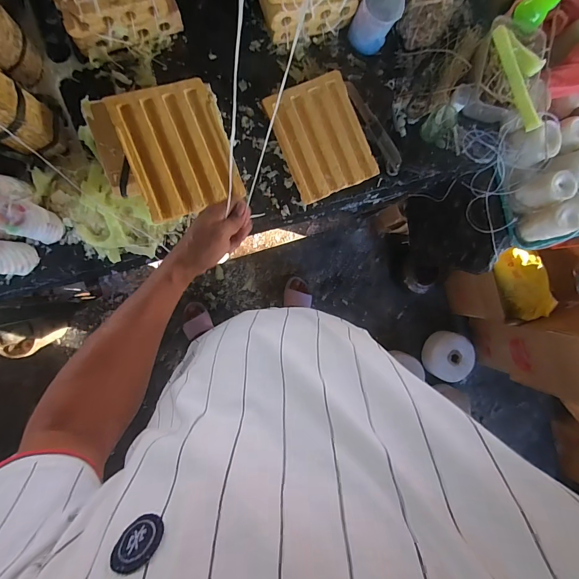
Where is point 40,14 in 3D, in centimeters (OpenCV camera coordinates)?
(-46.1, -50.9, 61.2)

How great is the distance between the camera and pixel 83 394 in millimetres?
356

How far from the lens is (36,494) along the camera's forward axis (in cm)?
24.8

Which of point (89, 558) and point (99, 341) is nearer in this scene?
point (89, 558)

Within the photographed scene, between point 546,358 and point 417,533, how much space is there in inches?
53.56

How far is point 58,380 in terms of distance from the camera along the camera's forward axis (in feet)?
1.17

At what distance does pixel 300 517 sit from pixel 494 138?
0.83 m

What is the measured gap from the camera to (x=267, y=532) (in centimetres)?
16.2

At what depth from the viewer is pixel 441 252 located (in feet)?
3.39

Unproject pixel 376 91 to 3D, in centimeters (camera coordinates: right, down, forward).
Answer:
(17.8, -40.6, 68.6)

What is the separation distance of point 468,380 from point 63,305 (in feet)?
5.96

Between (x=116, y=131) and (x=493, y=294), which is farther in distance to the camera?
(x=493, y=294)

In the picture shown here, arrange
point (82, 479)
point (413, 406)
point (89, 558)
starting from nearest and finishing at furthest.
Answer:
point (89, 558) < point (413, 406) < point (82, 479)

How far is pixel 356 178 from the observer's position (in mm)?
675

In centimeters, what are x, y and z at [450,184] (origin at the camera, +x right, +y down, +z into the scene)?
(44.8, -29.4, 93.9)

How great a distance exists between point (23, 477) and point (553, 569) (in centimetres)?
34.2

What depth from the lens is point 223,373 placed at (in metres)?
0.30

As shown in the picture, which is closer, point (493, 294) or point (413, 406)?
point (413, 406)

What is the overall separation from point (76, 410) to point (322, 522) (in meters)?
0.30

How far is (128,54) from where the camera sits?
625 millimetres

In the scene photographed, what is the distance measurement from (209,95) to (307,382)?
56.6 centimetres

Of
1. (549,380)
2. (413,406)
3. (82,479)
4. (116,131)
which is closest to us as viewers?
(413,406)

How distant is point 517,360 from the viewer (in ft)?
4.49
